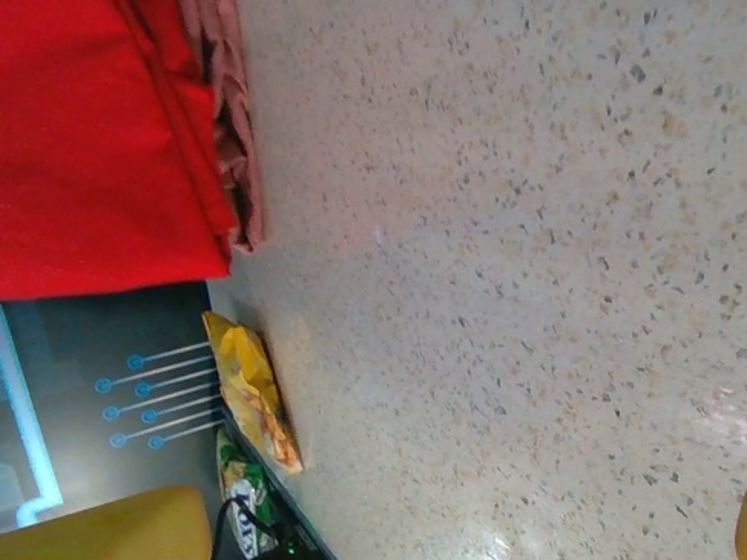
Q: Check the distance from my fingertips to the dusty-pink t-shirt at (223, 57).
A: 389 mm.
